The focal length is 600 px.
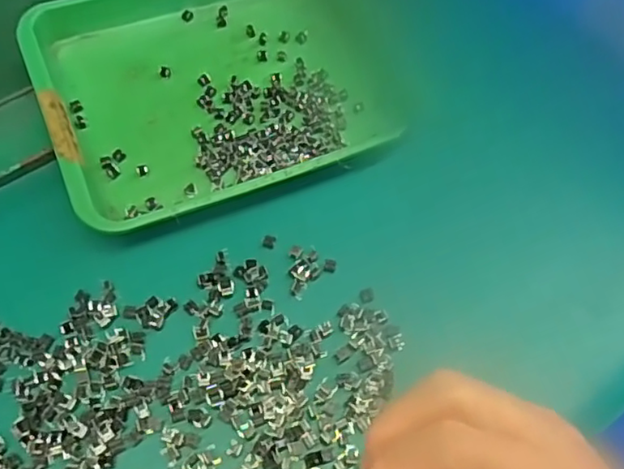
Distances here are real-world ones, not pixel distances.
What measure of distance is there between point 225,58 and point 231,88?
0.029 m

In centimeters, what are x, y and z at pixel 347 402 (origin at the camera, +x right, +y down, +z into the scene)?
(1.7, 8.2, 29.0)

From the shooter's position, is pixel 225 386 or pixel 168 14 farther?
pixel 168 14

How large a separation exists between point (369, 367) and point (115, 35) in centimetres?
26.8

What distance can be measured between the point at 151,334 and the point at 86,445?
6.1cm

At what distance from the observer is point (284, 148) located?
1.201 ft

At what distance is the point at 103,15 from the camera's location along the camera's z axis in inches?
15.68

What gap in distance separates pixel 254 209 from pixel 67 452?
0.156 meters

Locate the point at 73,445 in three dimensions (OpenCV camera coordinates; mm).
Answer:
(-110, 97, 271)

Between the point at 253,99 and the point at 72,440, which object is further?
the point at 253,99

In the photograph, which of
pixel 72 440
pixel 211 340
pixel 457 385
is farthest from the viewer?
pixel 211 340

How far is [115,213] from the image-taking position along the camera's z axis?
34.1 centimetres

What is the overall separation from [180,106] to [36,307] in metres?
0.149

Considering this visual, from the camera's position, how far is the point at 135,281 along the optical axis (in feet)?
1.044

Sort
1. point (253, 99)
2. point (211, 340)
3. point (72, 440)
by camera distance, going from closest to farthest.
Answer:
point (72, 440) < point (211, 340) < point (253, 99)

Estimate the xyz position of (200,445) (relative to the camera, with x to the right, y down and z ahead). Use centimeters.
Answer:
(-5.2, 9.8, 27.6)

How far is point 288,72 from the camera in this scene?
39.3 centimetres

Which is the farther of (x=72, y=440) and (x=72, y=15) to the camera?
(x=72, y=15)

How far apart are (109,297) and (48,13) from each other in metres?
0.191

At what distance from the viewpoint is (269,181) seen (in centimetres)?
33.8

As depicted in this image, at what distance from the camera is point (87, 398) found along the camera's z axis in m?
0.283

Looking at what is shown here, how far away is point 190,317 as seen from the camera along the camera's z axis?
1.014ft

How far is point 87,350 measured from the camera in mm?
295
